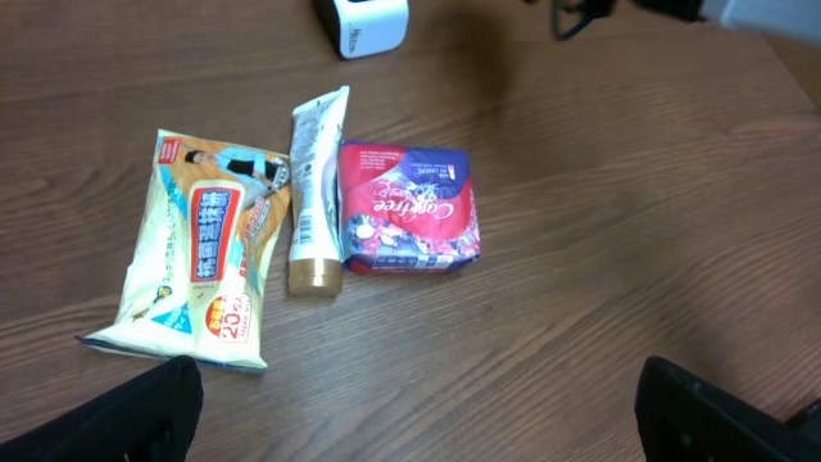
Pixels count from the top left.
Input: The tube at pixel (314, 258) left of the gripper?
Output: yes
Input: Tell me the distance from the viewpoint to the tube at pixel (314, 258).
Output: 35.9 centimeters
